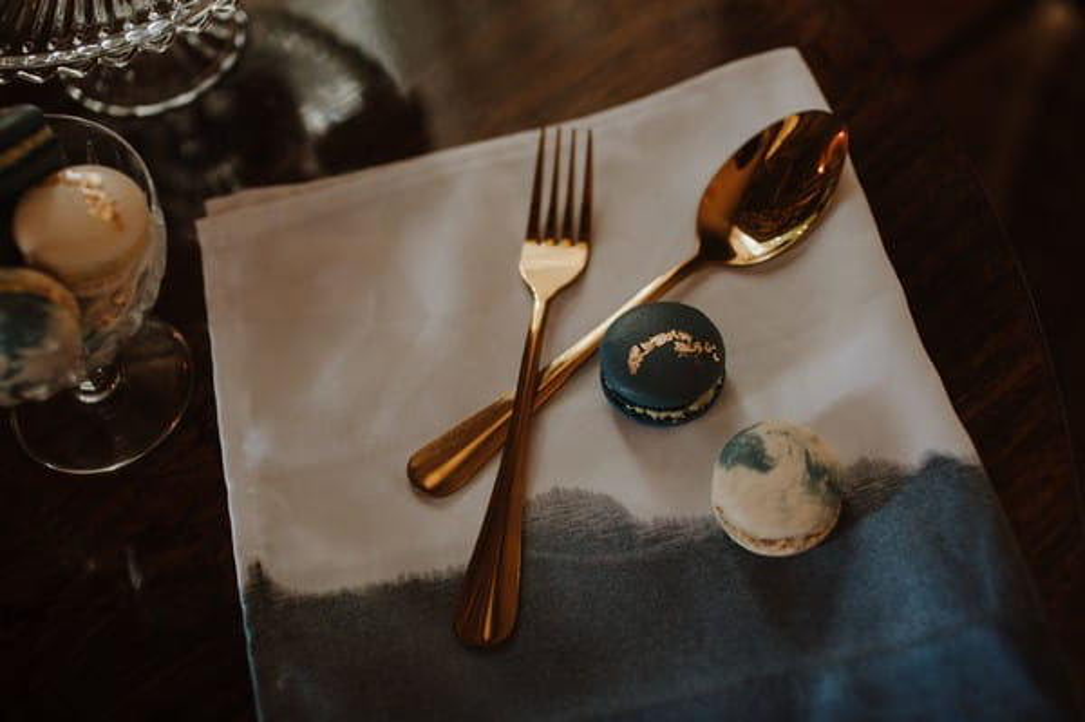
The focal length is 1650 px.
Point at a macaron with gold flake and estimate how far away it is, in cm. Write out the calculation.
Position in the image: (85, 234)
Endpoints: (60, 171), (116, 313)
Size in pixels = sqrt((116 - 60)**2 + (313 - 171)**2) = 153 px
Real size ~ 5.0 cm
Depth = focal length * real size / size in pixels = 1650 * 5.0 / 153 = 53.9 cm
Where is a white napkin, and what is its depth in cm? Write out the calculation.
Position in the image: (454, 321)
Endpoints: (216, 391), (888, 272)
Size in pixels = sqrt((888 - 216)**2 + (391 - 272)**2) = 682 px
Real size ~ 25.4 cm
Depth = focal length * real size / size in pixels = 1650 * 25.4 / 682 = 61.5 cm
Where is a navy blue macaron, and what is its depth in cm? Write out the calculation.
Position in the image: (662, 362)
Endpoints: (599, 366), (724, 359)
Size in pixels = sqrt((724 - 599)**2 + (366 - 359)**2) = 125 px
Real size ~ 4.4 cm
Depth = focal length * real size / size in pixels = 1650 * 4.4 / 125 = 58.1 cm
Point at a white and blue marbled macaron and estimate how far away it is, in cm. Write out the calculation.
Position in the image: (776, 489)
Endpoints: (758, 424), (794, 552)
Size in pixels = sqrt((794 - 758)**2 + (552 - 424)**2) = 133 px
Real size ~ 4.5 cm
Depth = focal length * real size / size in pixels = 1650 * 4.5 / 133 = 55.8 cm
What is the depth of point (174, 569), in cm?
59.0
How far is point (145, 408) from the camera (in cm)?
61.9
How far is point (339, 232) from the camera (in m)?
0.640
